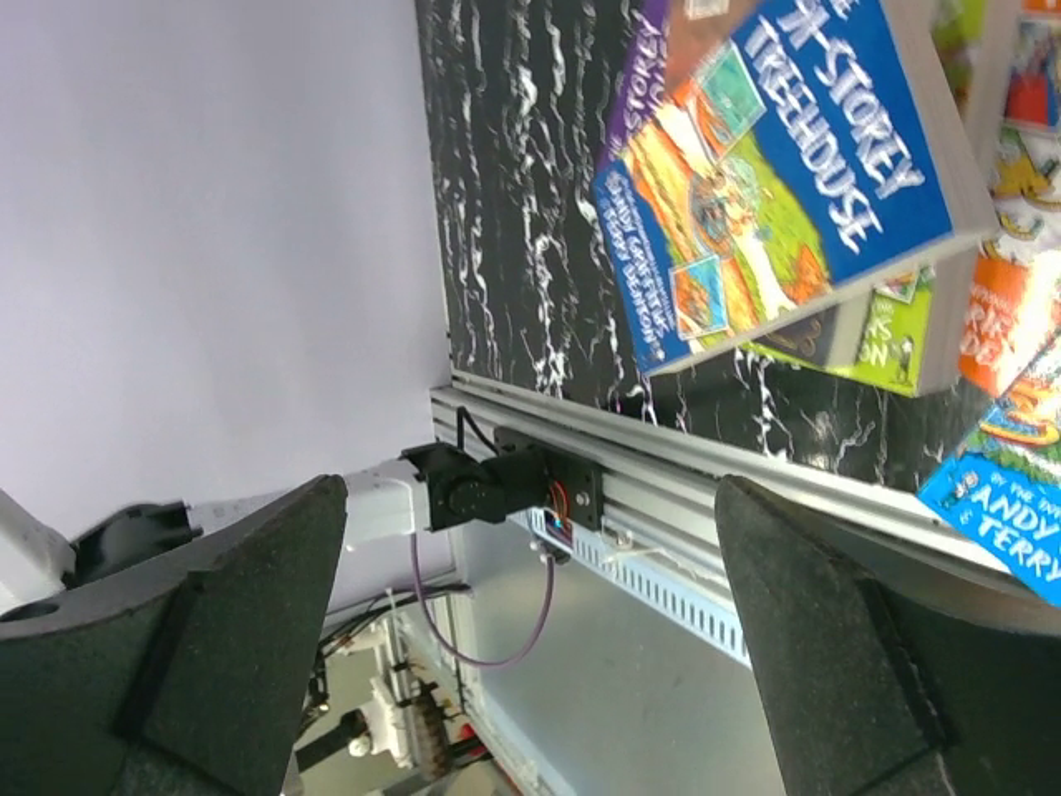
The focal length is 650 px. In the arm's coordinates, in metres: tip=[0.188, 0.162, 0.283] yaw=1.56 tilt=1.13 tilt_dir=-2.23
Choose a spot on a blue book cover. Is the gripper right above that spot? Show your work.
Blue book cover: at (780, 169)
Spot straight below the gripper: (1039, 359)
Gap right in the picture ≈ -0.083 m
Gap up in the picture ≈ 0.078 m
Picture right, in the arm's axes = (cos(yaw), sin(yaw)) = (cos(1.56), sin(1.56)) = (0.011, 1.000)
Picture up, in the arm's axes = (-sin(yaw), cos(yaw)) = (-1.000, 0.011)
Move = gap right · picture right + gap up · picture up = -0.083 · (0.011, 1.000) + 0.078 · (-1.000, 0.011) = (-0.079, -0.082) m
New position = tip + move = (0.188, 0.162) + (-0.079, -0.082) = (0.109, 0.080) m
Distance to move = √((-0.079)² + (-0.082)²) = 0.114 m
Lined up (within 0.02 m)? 0.114 ≥ 0.02, so no
